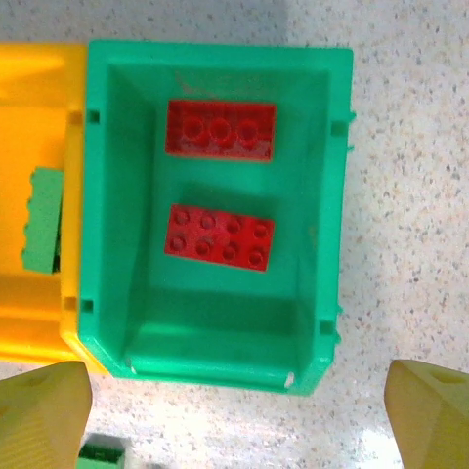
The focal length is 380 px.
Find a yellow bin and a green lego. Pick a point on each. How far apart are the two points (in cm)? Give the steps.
Yellow bin: pixel (0, 106), depth ≈ 26.0 cm
Green lego: pixel (41, 251), depth ≈ 23.0 cm
Offset in the image plane ≈ 10.7 cm
Depth offset = 26.0 − 23.0 = 3.0 cm
Total distance = √(offset in the image plane² + depth offset²) = √(10.7² + 3.0²) = 11.1 cm
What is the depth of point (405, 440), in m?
0.083
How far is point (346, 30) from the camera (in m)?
0.238
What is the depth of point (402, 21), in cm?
23.4
